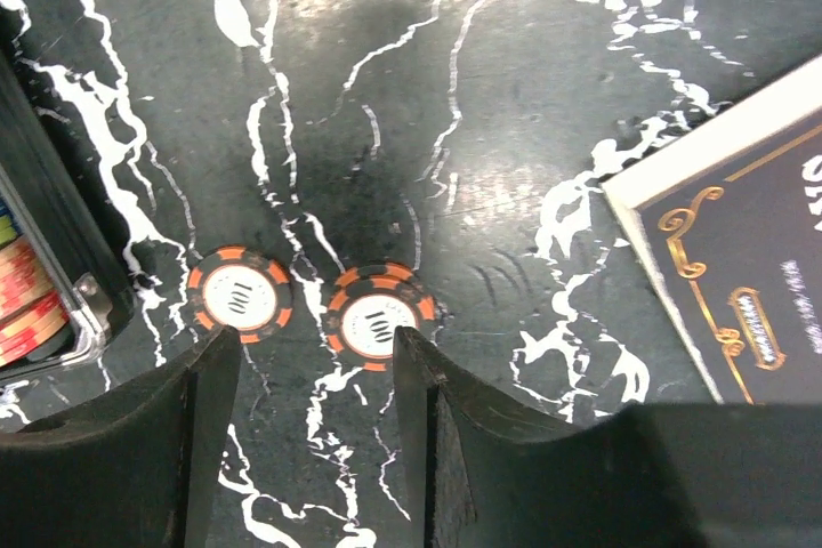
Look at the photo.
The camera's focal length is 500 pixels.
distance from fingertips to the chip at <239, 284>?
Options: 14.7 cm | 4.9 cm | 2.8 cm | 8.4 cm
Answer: 4.9 cm
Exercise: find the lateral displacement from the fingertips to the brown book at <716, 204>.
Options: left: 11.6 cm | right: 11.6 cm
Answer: right: 11.6 cm
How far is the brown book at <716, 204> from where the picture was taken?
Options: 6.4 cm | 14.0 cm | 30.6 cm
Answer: 14.0 cm
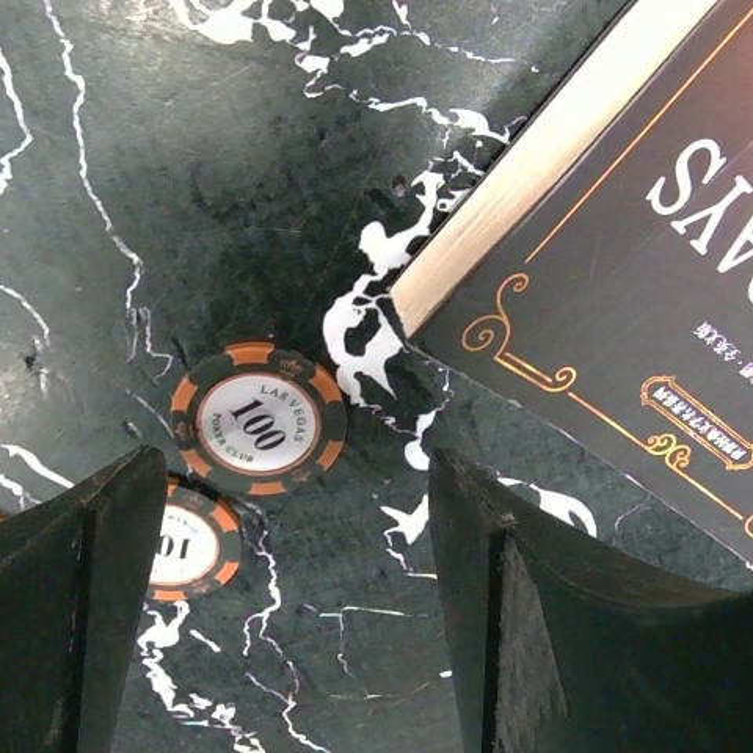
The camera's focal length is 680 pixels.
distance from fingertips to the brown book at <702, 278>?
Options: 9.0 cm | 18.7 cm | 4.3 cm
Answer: 9.0 cm
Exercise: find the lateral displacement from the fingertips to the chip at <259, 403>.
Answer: Left: 0.7 cm.
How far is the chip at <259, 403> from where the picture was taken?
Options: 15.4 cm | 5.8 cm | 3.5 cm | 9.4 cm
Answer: 15.4 cm
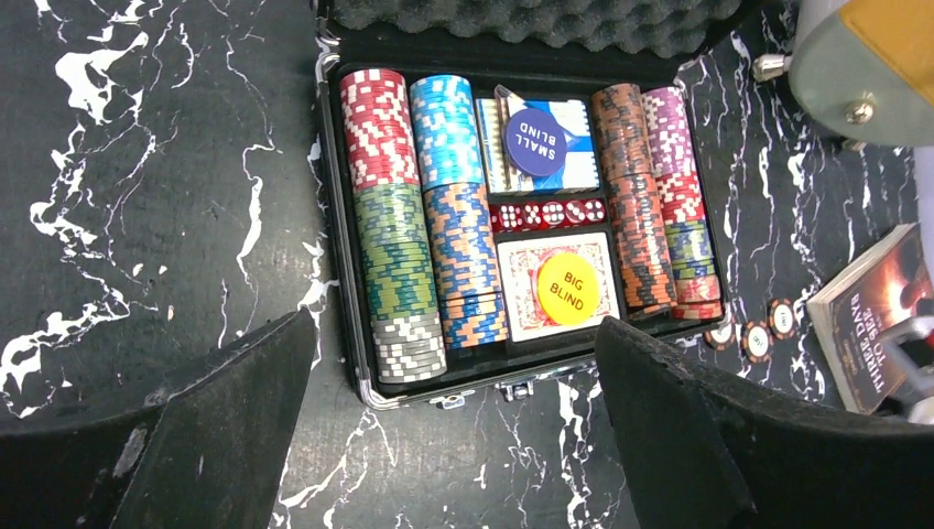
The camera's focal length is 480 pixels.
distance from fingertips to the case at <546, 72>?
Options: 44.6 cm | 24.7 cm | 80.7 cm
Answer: 24.7 cm
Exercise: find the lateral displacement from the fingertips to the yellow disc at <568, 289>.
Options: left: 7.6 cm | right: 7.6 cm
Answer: right: 7.6 cm
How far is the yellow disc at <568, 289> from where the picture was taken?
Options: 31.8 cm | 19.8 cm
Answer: 31.8 cm
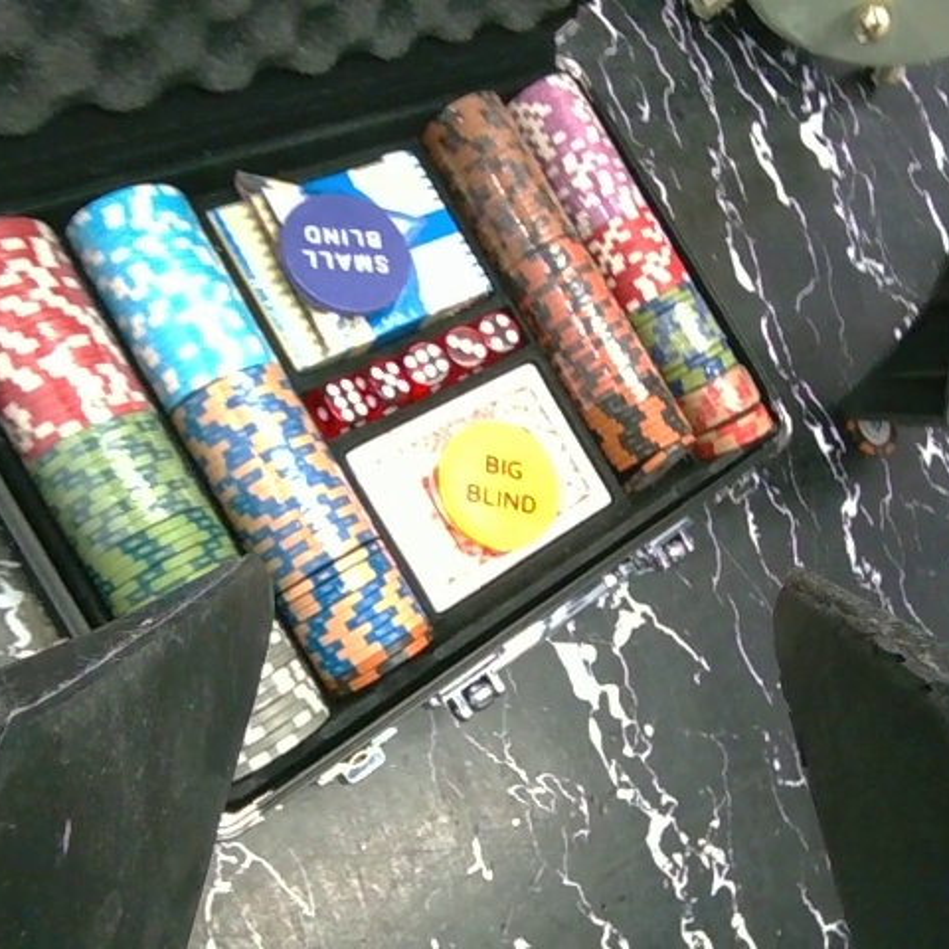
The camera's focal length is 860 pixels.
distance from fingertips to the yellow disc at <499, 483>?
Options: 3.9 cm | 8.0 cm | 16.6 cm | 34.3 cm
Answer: 16.6 cm
